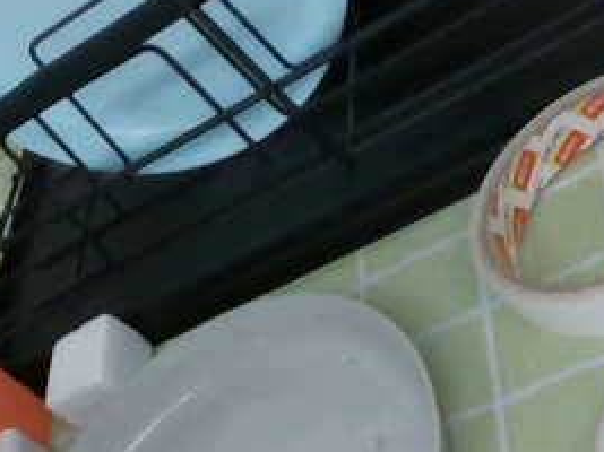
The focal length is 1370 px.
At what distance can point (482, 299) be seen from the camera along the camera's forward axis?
46.8cm

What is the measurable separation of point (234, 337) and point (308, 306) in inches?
1.50

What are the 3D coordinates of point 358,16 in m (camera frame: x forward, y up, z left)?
(0.585, 0.088, -0.023)

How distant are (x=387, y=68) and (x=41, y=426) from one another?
20.7cm

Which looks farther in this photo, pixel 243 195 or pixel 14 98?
pixel 243 195

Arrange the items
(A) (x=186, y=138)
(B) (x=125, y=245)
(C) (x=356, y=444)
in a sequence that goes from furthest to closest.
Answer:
(B) (x=125, y=245), (A) (x=186, y=138), (C) (x=356, y=444)

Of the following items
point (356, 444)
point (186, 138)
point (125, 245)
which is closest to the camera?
point (356, 444)

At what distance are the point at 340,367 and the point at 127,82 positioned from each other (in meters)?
0.17

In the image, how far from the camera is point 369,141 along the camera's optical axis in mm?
506

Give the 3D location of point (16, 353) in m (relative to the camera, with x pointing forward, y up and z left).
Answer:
(0.583, -0.055, 0.123)

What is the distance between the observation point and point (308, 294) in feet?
1.70

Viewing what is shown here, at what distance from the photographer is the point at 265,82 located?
1.585ft

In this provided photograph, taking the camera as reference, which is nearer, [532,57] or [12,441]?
[532,57]

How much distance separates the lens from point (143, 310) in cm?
55.3

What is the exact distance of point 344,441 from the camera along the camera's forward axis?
1.526ft

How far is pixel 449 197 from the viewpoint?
1.662 feet

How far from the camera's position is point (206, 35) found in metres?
0.52

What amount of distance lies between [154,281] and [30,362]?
0.242 feet

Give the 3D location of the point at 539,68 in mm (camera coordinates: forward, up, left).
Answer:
(483, 54, -81)

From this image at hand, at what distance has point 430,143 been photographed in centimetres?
49.7

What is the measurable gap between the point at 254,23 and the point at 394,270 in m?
0.13

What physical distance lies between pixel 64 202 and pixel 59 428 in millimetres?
124
